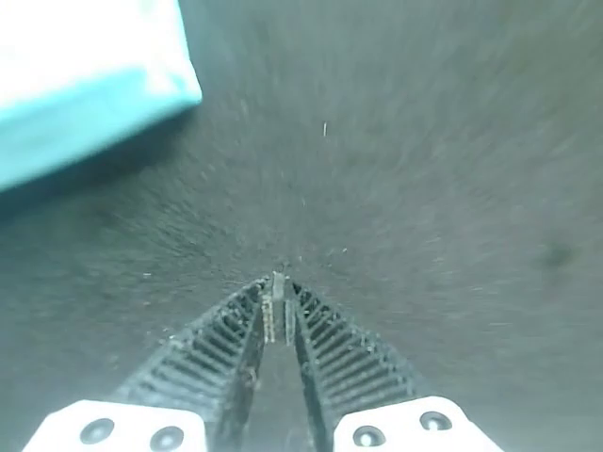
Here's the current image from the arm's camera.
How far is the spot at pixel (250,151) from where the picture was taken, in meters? 0.161 m
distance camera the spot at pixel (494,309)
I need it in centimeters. 18.0 cm
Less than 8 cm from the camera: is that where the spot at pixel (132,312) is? no
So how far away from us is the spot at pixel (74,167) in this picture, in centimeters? 15.9 cm
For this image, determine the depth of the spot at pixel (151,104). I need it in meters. 0.144 m
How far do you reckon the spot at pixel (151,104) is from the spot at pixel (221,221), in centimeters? 4.9 cm
